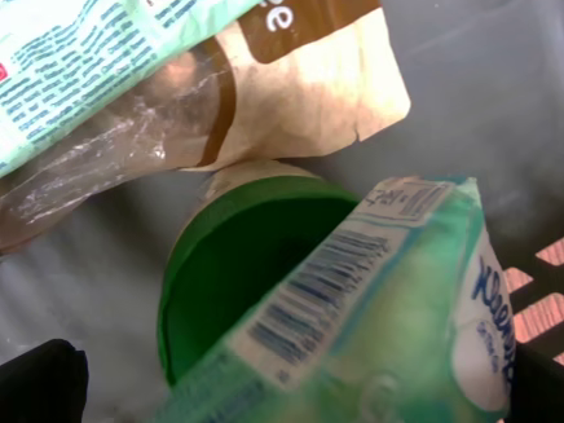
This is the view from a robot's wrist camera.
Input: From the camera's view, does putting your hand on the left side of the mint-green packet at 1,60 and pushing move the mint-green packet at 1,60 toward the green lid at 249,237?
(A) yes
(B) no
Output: A
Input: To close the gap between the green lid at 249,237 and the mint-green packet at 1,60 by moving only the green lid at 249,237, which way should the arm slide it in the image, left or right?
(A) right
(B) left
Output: B
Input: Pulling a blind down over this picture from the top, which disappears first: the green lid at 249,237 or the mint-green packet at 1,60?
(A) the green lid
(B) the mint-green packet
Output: B
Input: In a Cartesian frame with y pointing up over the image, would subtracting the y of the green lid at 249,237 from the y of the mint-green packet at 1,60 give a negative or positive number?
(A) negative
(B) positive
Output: B
